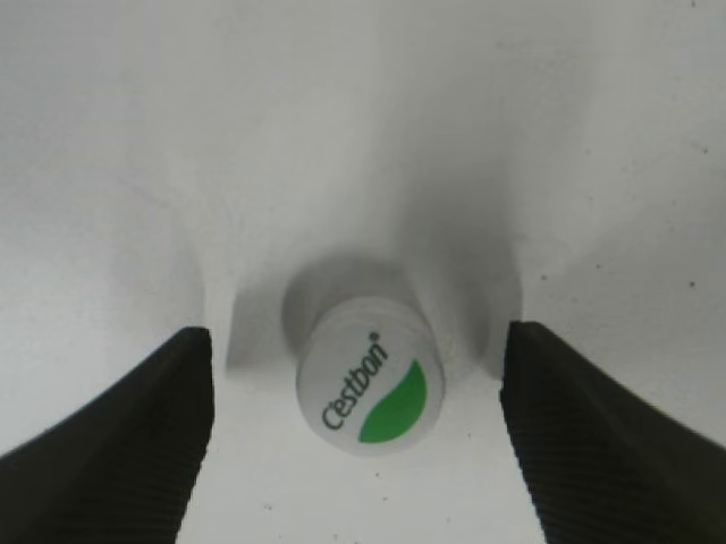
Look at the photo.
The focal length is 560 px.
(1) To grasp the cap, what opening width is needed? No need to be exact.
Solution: 3 cm
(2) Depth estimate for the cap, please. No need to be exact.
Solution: 11 cm
